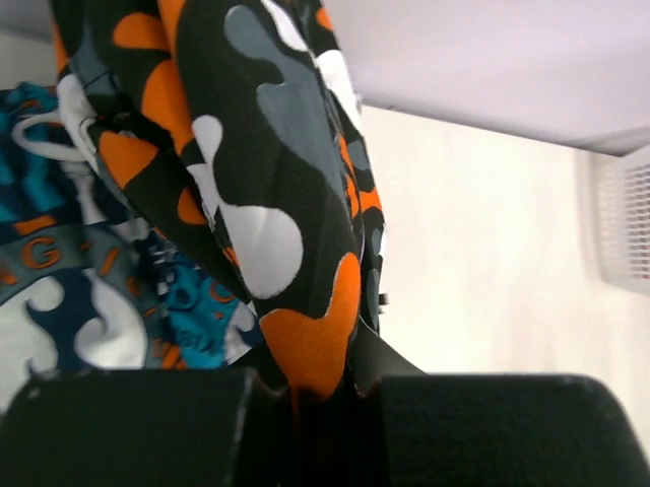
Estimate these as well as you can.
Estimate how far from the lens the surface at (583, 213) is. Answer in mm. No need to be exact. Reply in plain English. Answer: The surface at (583, 213) sits about 596mm away.
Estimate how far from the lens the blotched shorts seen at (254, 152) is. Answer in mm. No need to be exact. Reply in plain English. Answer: The blotched shorts seen at (254, 152) sits about 77mm away.
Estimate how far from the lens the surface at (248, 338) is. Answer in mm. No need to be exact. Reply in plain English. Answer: The surface at (248, 338) sits about 280mm away.
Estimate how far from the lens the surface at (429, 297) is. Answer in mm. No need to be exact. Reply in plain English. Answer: The surface at (429, 297) sits about 432mm away.
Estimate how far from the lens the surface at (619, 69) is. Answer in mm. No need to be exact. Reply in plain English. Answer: The surface at (619, 69) sits about 345mm away.
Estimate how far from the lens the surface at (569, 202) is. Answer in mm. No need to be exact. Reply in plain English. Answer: The surface at (569, 202) sits about 577mm away.
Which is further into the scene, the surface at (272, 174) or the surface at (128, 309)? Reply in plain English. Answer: I think the surface at (128, 309).
